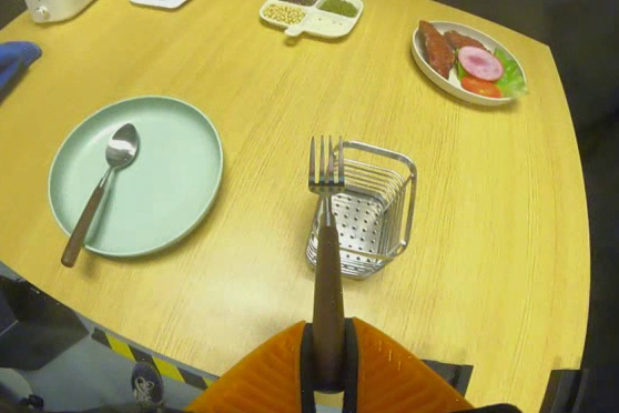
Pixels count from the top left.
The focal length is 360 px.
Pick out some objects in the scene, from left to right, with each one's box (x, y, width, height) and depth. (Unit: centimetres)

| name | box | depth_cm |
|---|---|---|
| light green plate | [49, 95, 174, 161] | 35.2 |
| spoon with brown handle | [61, 123, 79, 145] | 37.1 |
| metal wire basket | [306, 141, 110, 138] | 37.6 |
| plate of food | [412, 20, 116, 85] | 50.0 |

